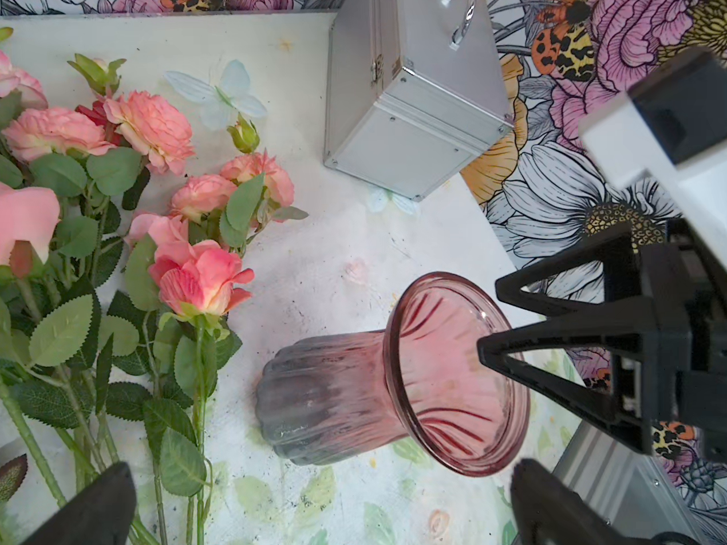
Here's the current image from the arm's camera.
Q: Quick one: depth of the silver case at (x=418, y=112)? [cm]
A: That's 41.7 cm.
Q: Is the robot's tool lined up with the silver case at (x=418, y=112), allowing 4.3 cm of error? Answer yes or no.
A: No
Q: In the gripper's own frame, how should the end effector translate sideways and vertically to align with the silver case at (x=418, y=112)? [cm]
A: Move 9.7 cm to the right and 4.0 cm up.
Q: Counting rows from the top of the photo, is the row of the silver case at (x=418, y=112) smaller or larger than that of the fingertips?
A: The row number is smaller for the silver case at (x=418, y=112).
